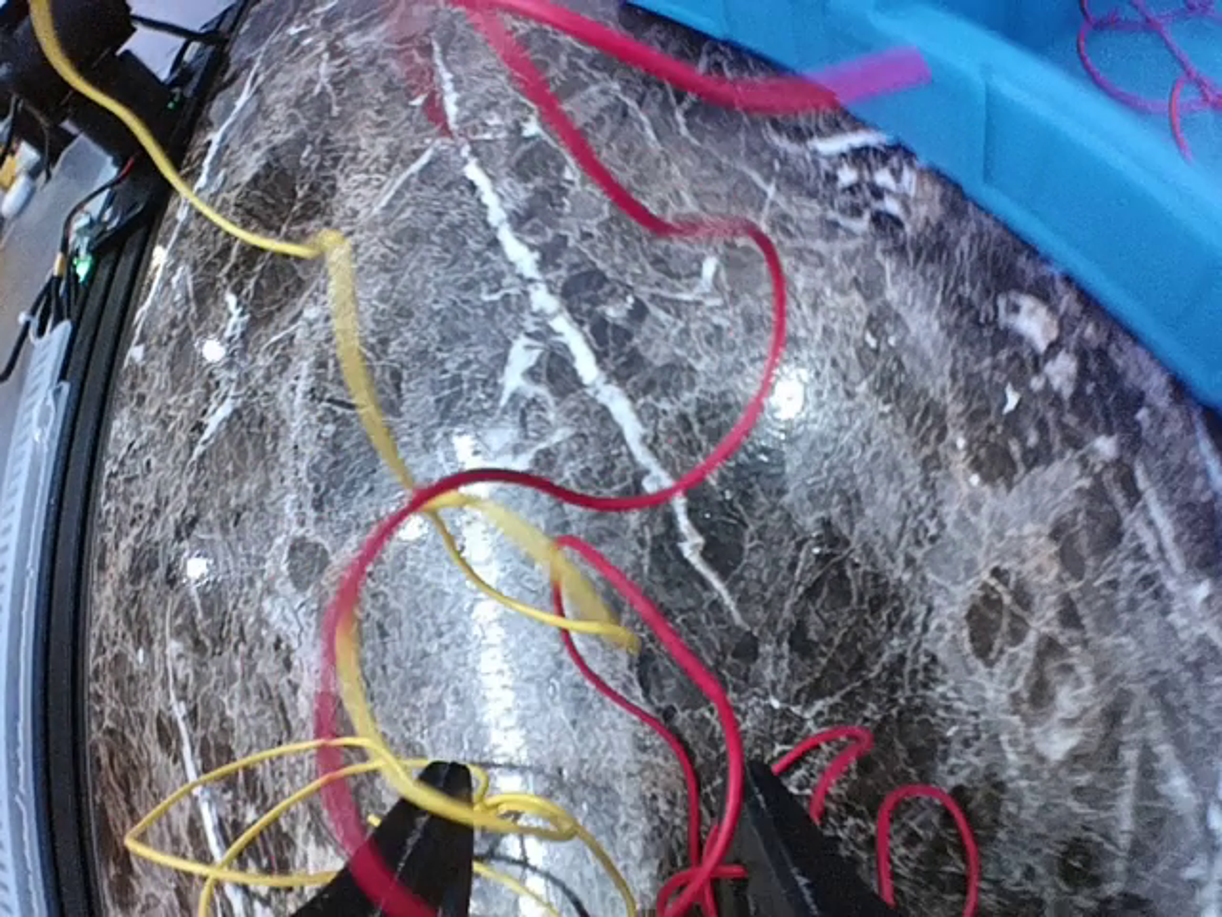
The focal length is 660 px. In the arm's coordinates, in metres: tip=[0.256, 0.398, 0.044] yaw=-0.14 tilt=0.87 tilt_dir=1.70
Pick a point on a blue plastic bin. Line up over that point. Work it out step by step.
Blue plastic bin: pixel (1089, 176)
Going straight down, the gripper lands at: (649, 772)
Offset right in the picture ≈ 0.100 m
Offset up in the picture ≈ 0.093 m
Picture right, in the arm's axes = (cos(yaw), sin(yaw)) = (cos(-0.14), sin(-0.14)) = (0.990, -0.140)
Picture up, in the arm's axes = (-sin(yaw), cos(yaw)) = (0.140, 0.990)
Move = offset right · picture right + offset up · picture up = 0.100 · (0.990, -0.140) + 0.093 · (0.140, 0.990) = (0.112, 0.078) m
New position = tip + move = (0.256, 0.398) + (0.112, 0.078) = (0.368, 0.476) m
Length of the move = √(0.112² + 0.078²) = 0.136 m
Lined up before the move (within 0.02 m)? 0.136 ≥ 0.02, so no
